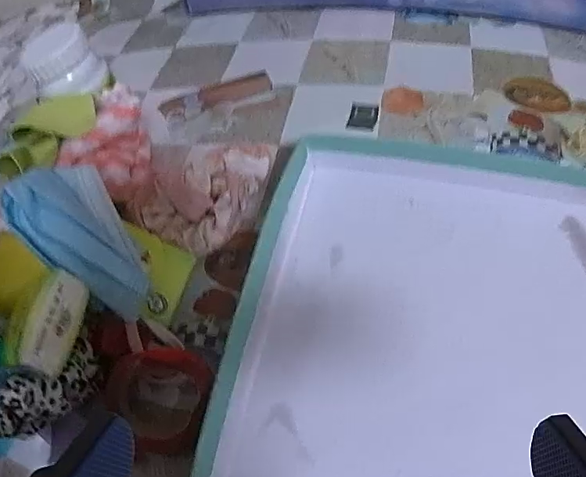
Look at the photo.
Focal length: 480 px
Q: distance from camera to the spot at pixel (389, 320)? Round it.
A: about 25 cm
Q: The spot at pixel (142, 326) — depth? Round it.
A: about 24 cm
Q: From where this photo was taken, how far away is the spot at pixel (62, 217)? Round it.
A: about 21 cm
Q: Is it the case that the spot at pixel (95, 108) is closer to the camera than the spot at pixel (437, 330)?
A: no
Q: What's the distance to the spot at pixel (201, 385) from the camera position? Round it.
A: about 22 cm
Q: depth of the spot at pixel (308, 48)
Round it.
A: about 39 cm
